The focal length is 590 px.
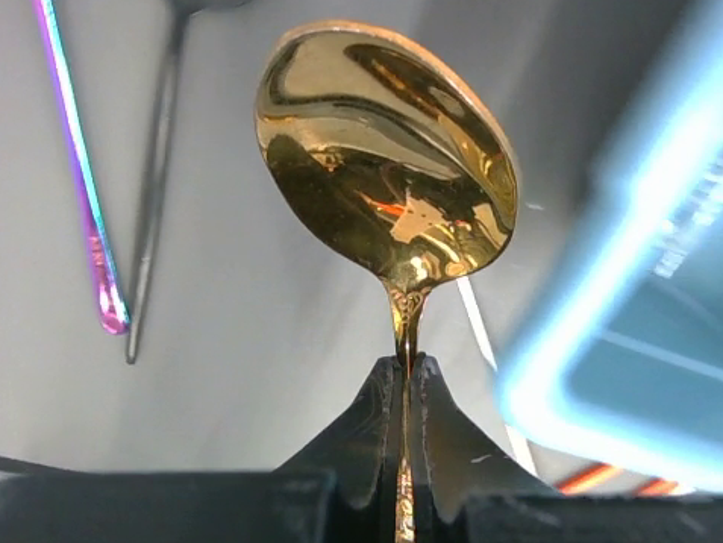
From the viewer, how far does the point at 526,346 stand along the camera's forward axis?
0.524 ft

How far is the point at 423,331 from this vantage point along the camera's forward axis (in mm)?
276

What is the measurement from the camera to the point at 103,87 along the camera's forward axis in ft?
0.707

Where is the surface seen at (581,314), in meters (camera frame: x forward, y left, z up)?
(0.153, -0.058, -0.011)

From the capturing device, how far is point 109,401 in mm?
296

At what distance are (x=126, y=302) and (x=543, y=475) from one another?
0.241 meters

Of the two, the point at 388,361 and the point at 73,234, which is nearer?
the point at 388,361

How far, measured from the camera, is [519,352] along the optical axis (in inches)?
6.37

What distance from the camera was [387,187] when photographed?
0.119m

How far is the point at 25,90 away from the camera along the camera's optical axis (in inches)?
8.52

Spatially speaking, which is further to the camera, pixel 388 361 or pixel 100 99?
pixel 100 99

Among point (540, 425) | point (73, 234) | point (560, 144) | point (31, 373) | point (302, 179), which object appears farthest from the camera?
point (31, 373)

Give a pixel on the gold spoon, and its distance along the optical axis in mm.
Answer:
(388, 156), 116 mm

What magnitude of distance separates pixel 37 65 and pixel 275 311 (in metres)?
0.128

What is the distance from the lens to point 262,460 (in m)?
0.322

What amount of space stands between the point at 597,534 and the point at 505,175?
3.55 inches

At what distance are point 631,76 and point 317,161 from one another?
0.150m

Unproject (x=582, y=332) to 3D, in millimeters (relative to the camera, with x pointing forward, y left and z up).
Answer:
(156, -60, -17)
